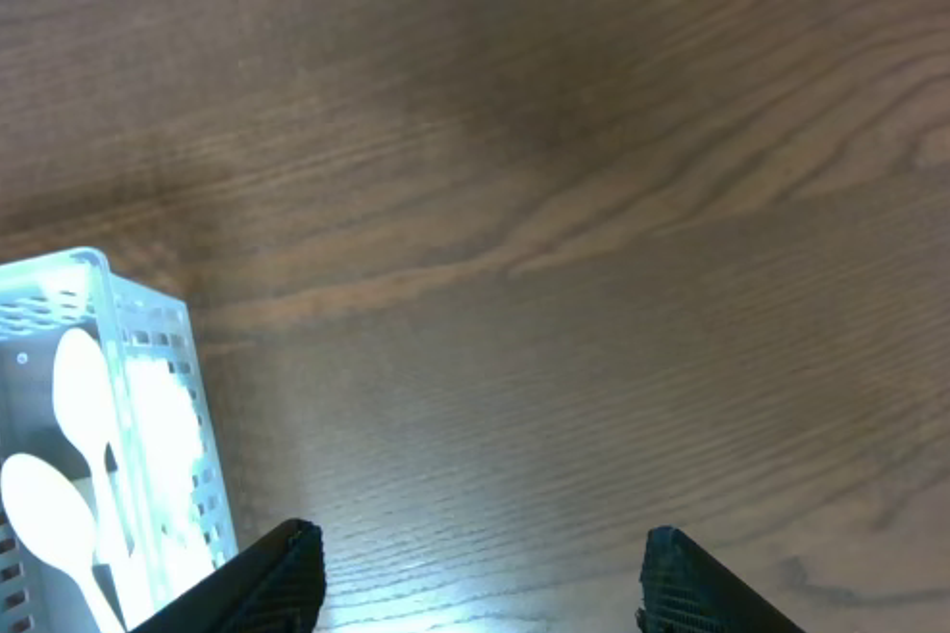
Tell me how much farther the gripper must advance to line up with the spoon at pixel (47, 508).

Close to 169mm.

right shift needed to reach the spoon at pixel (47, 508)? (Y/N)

N

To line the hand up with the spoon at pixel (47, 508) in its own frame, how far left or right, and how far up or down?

Move 213mm left and 129mm down.

